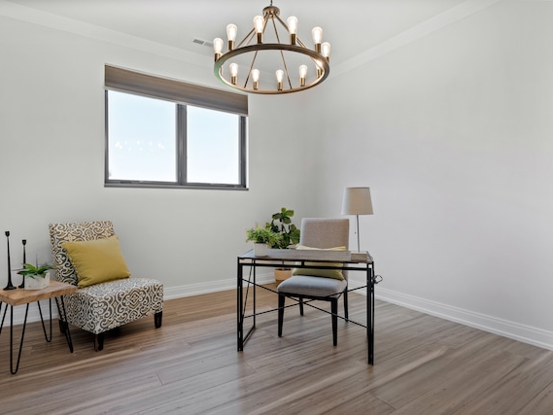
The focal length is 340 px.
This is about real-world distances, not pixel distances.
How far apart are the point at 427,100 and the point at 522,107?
0.90m

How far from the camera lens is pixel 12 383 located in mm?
2056

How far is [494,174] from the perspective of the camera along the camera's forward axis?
302 centimetres

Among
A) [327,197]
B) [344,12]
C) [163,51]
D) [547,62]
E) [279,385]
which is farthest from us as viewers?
[327,197]

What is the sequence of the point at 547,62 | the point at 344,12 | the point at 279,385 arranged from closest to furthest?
the point at 279,385 < the point at 547,62 < the point at 344,12

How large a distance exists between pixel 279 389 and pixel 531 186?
8.27 ft

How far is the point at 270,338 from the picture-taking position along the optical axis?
2.78 meters

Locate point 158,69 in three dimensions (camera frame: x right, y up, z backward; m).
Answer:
(-1.36, 1.59, -3.88)

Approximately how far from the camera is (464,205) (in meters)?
3.23

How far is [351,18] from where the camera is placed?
11.2ft

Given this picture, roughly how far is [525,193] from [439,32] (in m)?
1.80

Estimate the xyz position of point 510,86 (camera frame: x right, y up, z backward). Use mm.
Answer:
(1981, 1020, -2912)

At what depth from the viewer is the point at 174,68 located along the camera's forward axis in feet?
13.1

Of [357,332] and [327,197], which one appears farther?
[327,197]

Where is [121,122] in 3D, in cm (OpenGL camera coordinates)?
(-173, 95, -376)

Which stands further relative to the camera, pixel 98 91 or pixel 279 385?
pixel 98 91

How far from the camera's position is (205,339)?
2.76 metres

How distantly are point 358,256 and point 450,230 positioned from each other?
1.32 meters

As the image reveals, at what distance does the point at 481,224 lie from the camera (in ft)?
10.2

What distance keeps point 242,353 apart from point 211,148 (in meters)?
2.72

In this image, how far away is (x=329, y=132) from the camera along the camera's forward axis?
470 cm

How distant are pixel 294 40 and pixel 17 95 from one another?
269 centimetres

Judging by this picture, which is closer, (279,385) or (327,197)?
(279,385)
